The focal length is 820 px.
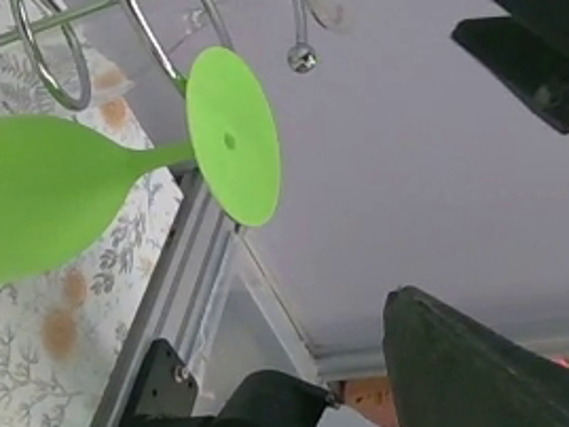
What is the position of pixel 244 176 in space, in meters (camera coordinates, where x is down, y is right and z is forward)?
(-0.015, -0.017, 0.344)

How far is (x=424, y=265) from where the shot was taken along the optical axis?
2.906ft

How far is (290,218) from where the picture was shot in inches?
34.32

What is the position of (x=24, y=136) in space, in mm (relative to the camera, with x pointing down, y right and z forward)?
(-35, -118, 362)

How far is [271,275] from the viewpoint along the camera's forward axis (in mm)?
929

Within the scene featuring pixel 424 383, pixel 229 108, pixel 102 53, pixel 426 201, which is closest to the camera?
pixel 424 383

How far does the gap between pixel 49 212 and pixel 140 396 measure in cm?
31.1

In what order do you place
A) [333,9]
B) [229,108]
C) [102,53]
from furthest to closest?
[102,53]
[333,9]
[229,108]

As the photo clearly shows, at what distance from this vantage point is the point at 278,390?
1.928ft

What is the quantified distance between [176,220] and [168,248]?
0.041 meters

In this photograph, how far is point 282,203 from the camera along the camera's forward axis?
2.821 ft

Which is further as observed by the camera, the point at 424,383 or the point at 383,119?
the point at 383,119

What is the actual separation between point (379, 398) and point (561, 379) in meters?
0.933

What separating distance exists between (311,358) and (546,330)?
0.845 ft

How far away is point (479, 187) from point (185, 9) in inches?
12.66

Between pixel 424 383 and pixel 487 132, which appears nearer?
pixel 424 383

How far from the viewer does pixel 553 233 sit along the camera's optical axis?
0.831 meters

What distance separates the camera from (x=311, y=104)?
0.772 metres

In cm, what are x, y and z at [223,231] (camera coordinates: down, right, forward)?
(1.8, -6.3, 83.4)

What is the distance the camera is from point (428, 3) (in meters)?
0.688

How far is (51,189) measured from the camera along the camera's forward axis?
1.167 ft

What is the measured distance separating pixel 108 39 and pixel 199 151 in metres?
0.442

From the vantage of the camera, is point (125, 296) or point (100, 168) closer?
point (100, 168)
